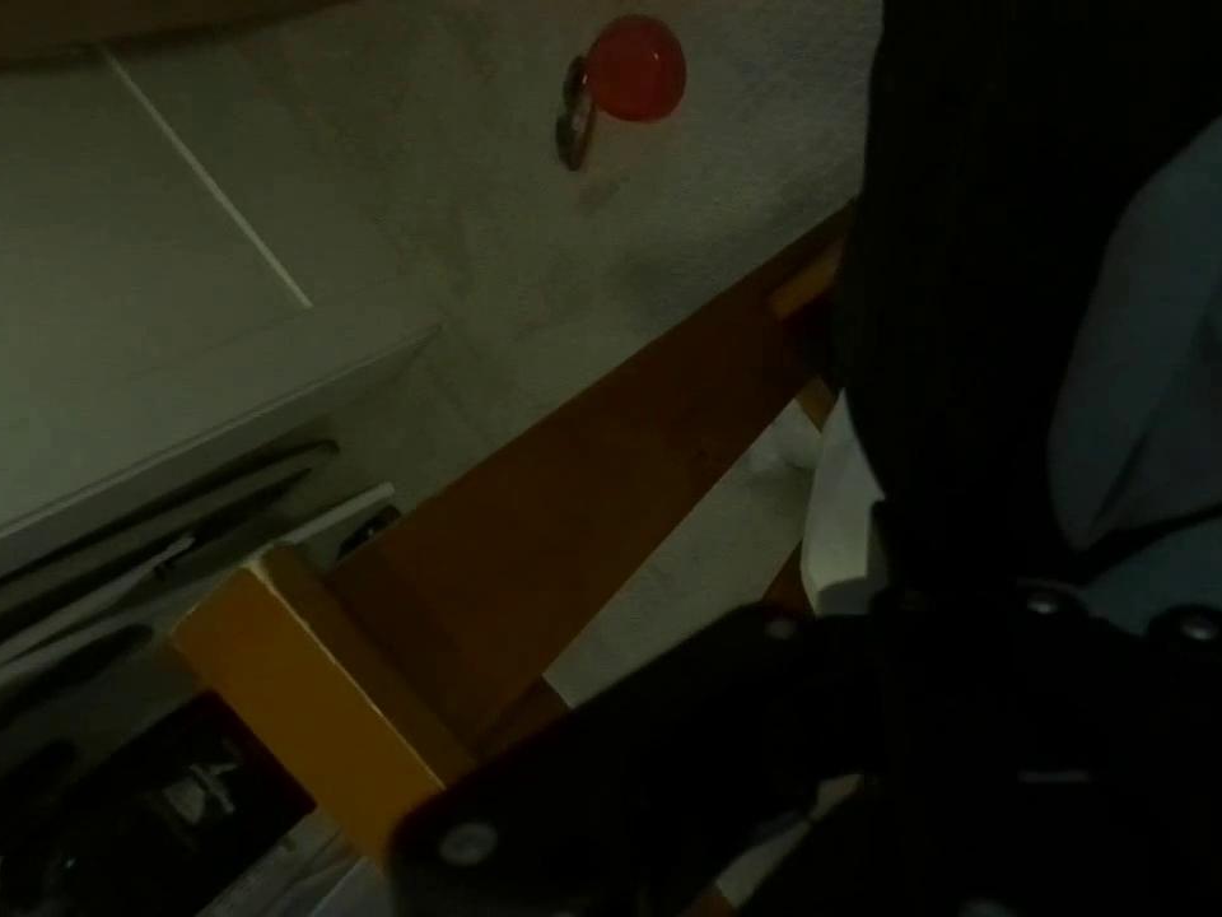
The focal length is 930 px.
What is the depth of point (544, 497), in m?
0.372
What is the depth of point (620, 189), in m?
1.194
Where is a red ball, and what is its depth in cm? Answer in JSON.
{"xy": [637, 59], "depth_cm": 106.2}
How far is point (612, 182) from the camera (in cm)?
119.4
